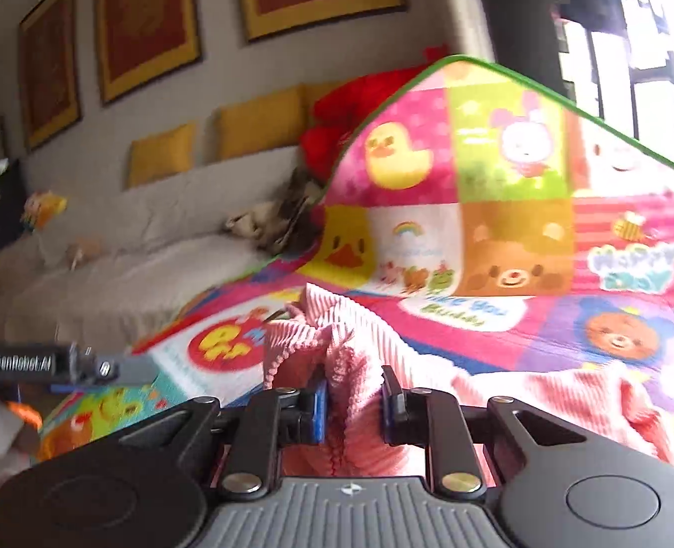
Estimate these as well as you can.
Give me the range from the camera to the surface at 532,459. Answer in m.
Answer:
0.06
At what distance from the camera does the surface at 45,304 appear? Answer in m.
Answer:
1.10
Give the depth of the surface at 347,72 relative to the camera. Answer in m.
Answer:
1.33
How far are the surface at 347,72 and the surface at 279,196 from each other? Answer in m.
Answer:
0.57
